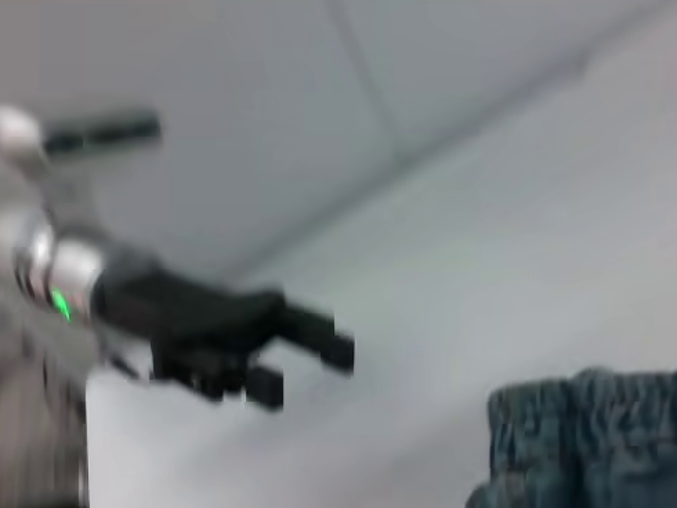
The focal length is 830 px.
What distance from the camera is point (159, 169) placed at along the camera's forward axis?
0.80 metres

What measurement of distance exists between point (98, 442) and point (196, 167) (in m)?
0.27

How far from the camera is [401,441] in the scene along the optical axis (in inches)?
20.79

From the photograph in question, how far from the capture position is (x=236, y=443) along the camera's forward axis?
0.61 m

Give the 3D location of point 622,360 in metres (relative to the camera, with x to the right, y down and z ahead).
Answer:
(0.164, 0.062, 0.494)

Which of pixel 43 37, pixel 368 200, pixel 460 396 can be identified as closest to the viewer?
pixel 460 396

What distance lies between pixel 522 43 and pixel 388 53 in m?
0.14

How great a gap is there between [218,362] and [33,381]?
2.33m

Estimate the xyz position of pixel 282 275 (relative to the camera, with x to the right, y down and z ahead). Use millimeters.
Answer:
(-54, 21, 810)

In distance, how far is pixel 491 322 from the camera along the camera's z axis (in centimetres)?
58.4

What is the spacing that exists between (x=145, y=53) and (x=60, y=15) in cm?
7.8

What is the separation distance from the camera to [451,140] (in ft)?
2.88

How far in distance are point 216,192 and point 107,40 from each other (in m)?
0.18

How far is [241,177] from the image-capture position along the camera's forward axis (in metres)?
0.83

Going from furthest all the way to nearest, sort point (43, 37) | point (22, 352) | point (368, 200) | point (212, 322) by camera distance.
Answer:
point (22, 352), point (368, 200), point (43, 37), point (212, 322)

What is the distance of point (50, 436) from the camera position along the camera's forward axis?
7.231 ft

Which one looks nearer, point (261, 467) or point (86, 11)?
point (261, 467)

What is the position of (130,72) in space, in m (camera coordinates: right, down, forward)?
(-0.189, -0.165, 0.756)

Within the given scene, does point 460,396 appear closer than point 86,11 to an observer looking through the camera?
Yes

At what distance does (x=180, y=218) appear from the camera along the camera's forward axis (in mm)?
823

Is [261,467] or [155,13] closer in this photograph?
[261,467]

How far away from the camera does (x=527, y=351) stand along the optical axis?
540mm

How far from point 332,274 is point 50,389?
6.300ft
